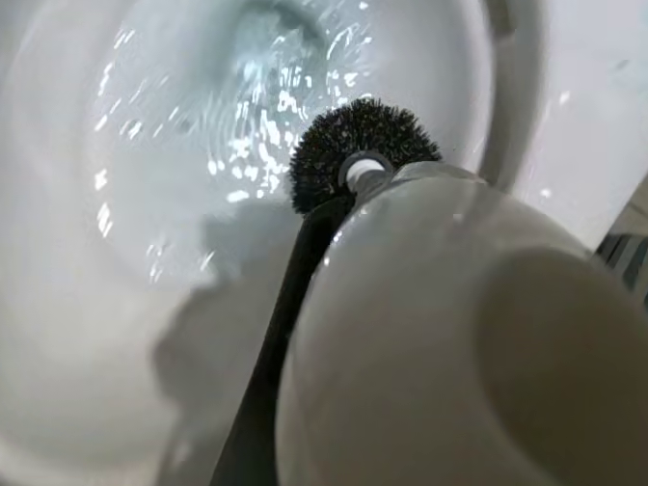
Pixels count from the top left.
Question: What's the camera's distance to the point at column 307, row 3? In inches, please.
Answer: Somewhere near 16.5 in.

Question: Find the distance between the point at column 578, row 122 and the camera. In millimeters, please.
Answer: 280 mm from the camera.

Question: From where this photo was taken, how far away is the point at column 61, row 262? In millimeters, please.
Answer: Roughly 382 mm from the viewpoint.

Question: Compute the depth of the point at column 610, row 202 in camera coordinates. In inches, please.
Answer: About 11.2 in.

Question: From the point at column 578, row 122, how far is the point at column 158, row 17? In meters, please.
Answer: Somewhere around 0.259 m.

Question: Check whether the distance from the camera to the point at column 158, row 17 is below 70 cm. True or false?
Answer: True.

